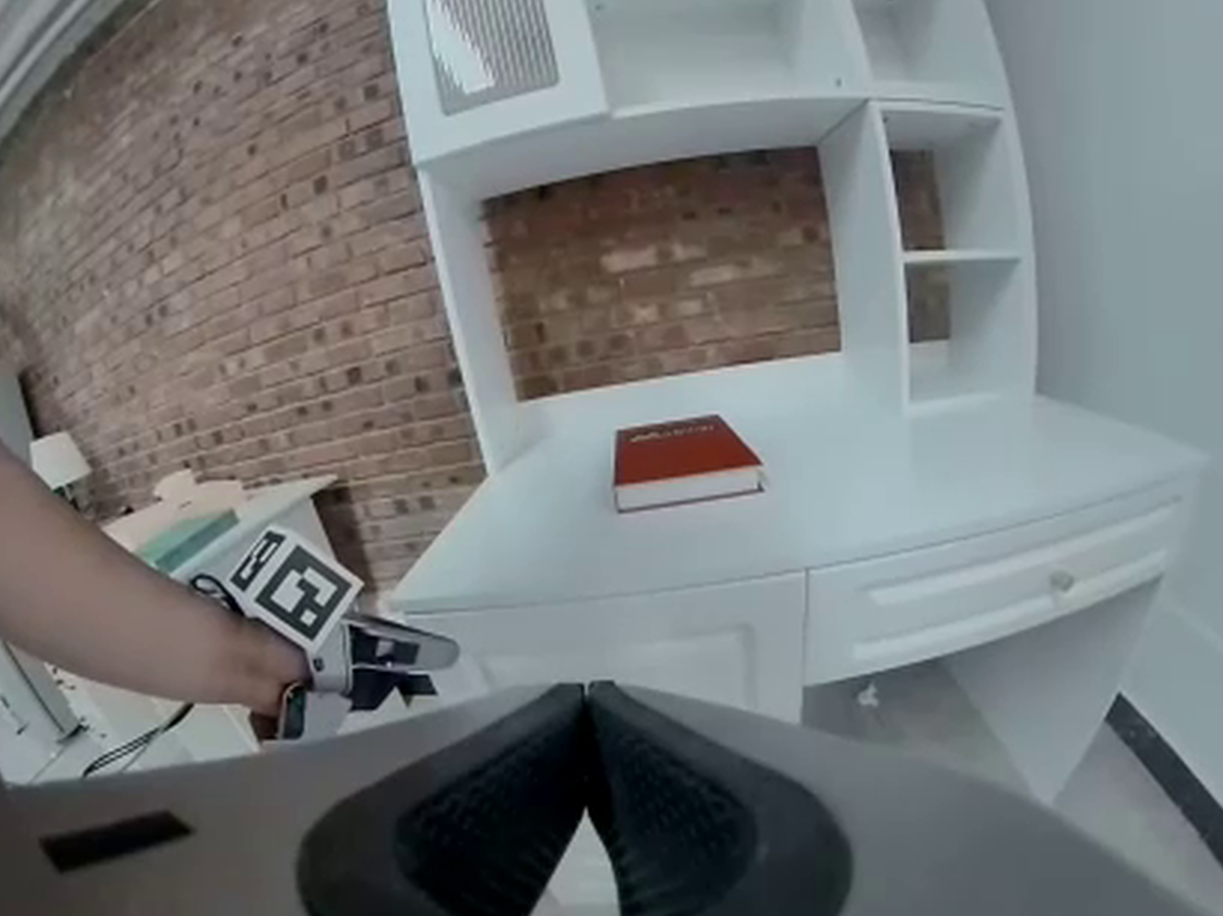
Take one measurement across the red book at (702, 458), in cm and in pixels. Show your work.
Real size ≈ 16.9 cm
Opposite edges: (617, 471), (752, 452)
Size in the image = √((752 − 617)² + (471 − 452)²) = 136 px
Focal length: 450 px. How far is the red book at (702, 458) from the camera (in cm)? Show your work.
Distance from the camera = focal length × real size ÷ size in the image = 450 × 16.9 ÷ 136 = 55.9 cm
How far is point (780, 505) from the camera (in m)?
0.466
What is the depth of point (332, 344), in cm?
101.1
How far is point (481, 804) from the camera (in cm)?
6.6
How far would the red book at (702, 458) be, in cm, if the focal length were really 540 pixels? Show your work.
Distance from the camera = focal length × real size ÷ size in the image = 540 × 16.9 ÷ 136 = 67.1 cm
